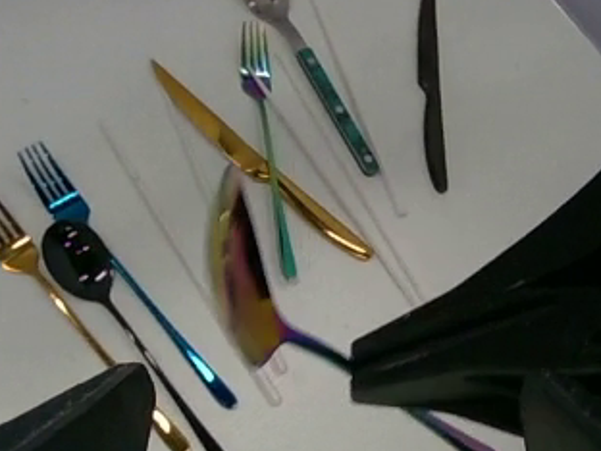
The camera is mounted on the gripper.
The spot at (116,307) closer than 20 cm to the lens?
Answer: no
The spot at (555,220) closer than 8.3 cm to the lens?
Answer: no
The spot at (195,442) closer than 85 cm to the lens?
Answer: yes
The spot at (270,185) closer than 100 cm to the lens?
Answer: yes
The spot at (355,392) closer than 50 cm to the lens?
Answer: yes
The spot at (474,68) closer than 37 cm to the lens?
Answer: no
